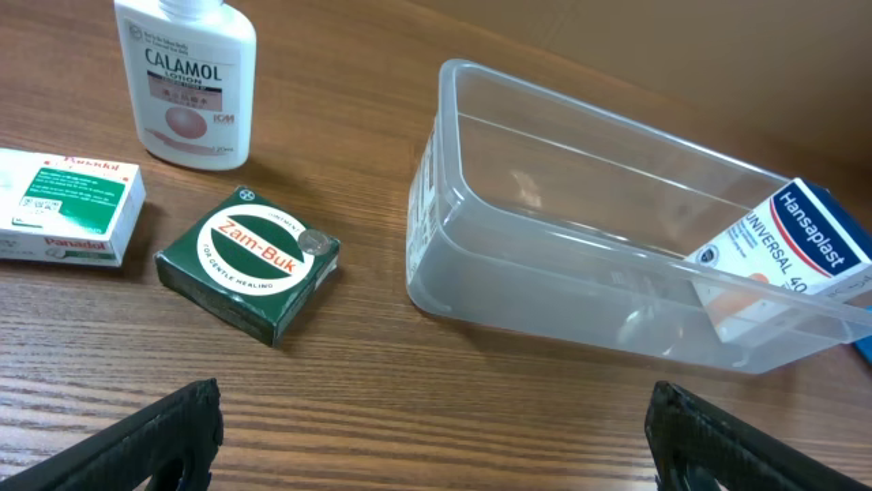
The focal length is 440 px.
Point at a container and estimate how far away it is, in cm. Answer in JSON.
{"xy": [567, 202], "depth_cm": 36.1}
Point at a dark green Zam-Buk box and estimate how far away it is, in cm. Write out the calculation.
Position in the image: (250, 263)
Opposite edges: (192, 228), (308, 296)
Apparent size = √((308 − 192)² + (296 − 228)²) = 134 px
True size ≈ 6.5 cm
Depth = focal length × true size / apparent size = 440 × 6.5 / 134 = 21.3 cm
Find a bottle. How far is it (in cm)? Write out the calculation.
Position in the image: (188, 38)
Opposite edges: (128, 85), (252, 85)
Apparent size = 252 − 128 = 124 px
True size ≈ 6.2 cm
Depth = focal length × true size / apparent size = 440 × 6.2 / 124 = 22.0 cm
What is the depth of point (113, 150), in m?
0.260
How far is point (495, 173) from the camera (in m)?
0.333
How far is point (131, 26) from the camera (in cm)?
20.4
